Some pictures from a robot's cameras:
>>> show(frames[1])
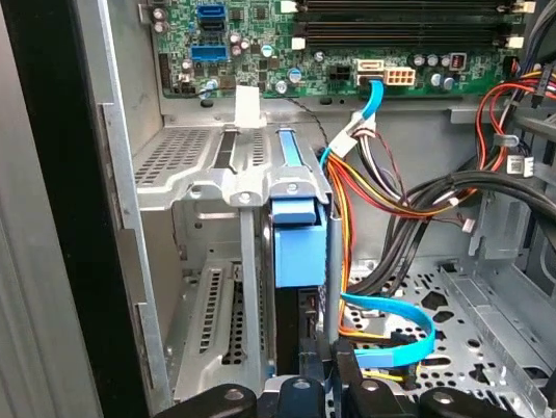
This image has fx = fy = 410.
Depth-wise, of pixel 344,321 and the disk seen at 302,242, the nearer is the disk seen at 302,242.
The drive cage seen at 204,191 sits 6.2in from the camera.
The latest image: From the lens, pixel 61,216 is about 5.5in away.
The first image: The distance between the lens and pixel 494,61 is 11.1in.
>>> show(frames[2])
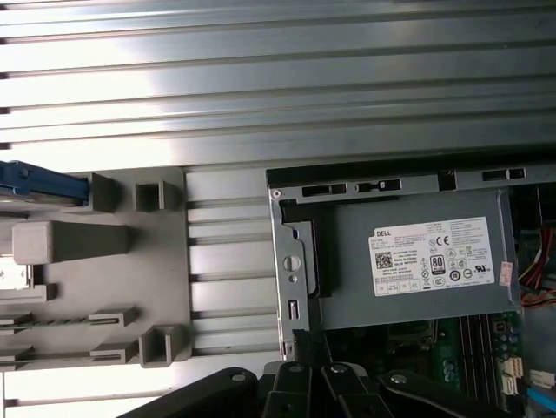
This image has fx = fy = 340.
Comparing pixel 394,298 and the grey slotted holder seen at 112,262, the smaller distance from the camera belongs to pixel 394,298.
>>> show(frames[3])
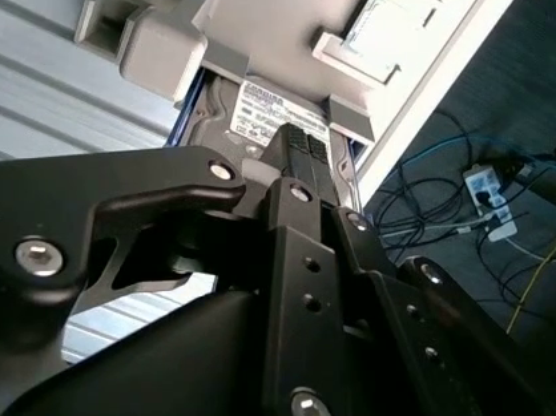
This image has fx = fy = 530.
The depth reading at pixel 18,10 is 13.4in.
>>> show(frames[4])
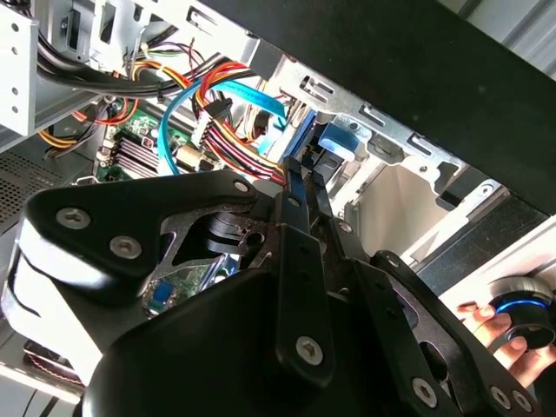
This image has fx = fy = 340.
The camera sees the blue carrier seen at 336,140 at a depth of 5.7in.
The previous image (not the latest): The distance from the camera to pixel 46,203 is 3.1in.
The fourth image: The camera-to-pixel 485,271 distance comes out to 14.9in.
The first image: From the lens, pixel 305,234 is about 6.6in away.
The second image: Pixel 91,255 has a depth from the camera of 11.5in.
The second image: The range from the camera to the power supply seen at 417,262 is 8.5in.
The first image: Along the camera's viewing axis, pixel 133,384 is 6.7in out.
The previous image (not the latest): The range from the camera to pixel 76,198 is 3.3in.
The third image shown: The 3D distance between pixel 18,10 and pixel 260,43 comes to 6.4in.
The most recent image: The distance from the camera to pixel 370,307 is 3.3in.
